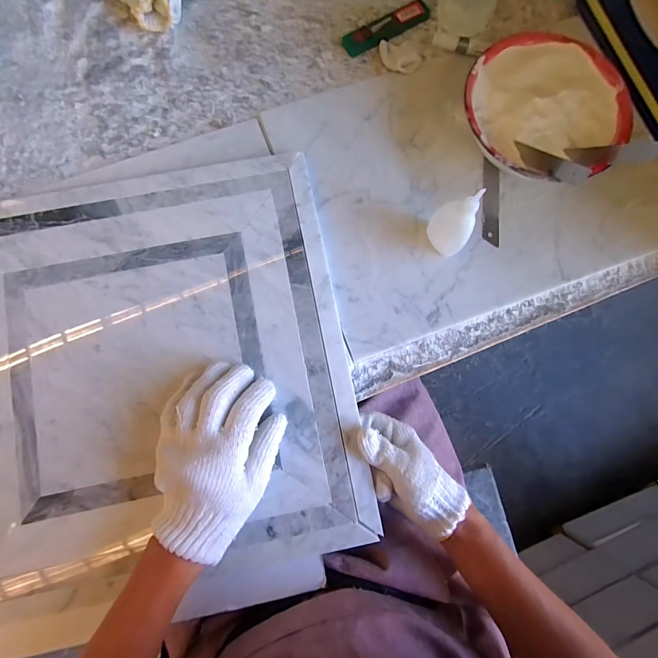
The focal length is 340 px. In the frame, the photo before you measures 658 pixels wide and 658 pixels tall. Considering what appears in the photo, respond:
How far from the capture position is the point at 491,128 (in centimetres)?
35.4

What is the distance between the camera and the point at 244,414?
27.4 cm

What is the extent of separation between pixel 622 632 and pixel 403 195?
102.0 centimetres

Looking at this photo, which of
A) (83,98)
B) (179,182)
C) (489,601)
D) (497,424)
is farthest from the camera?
(497,424)

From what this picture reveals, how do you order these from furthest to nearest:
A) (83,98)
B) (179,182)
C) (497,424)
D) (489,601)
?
(497,424)
(83,98)
(179,182)
(489,601)

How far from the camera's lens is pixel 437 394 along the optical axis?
1.120 m

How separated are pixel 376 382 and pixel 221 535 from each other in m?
0.194

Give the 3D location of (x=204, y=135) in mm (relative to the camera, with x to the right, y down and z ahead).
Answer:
(-142, -220, 382)

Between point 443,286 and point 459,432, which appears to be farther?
point 459,432

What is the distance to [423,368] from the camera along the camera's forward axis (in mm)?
359

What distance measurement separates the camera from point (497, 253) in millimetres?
367

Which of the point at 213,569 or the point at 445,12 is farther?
the point at 445,12

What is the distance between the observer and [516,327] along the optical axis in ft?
1.211

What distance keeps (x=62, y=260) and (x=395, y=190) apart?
1.168ft

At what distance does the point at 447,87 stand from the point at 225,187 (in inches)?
11.24

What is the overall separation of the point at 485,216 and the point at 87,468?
47.7cm

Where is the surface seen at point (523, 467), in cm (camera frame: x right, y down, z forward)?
(61.8, 44.1, 106.6)

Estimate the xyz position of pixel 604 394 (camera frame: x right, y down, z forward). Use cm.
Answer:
(89.0, 21.1, 108.5)

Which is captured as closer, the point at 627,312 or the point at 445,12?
the point at 445,12

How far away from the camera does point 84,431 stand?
1.036 ft

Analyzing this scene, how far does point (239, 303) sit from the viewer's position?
0.337 metres

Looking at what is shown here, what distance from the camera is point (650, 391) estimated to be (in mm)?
1095

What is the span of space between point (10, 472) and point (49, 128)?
0.371 metres
